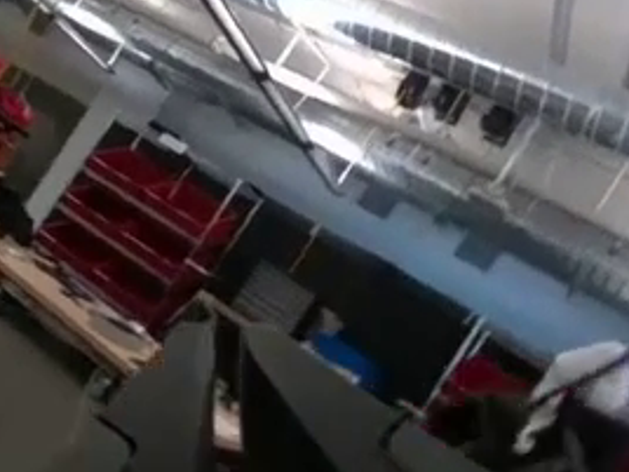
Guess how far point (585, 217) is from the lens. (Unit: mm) 4384
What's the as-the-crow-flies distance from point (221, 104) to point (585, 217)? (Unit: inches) 90.4
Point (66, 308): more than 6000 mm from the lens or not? No
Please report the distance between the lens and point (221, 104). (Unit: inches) 200.3
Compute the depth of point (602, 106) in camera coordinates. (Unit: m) 3.584
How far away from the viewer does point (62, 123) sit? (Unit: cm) 475.0
